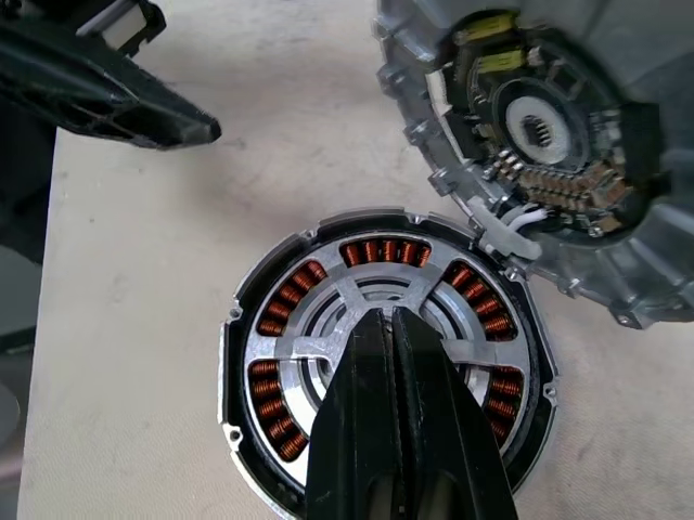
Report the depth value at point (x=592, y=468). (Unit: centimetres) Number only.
11.5

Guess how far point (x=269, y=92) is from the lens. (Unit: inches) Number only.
7.9

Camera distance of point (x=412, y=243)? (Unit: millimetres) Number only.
114

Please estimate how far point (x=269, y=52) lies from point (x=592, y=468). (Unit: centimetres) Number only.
21.7

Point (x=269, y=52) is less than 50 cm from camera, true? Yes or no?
yes

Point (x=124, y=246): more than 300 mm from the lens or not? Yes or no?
no

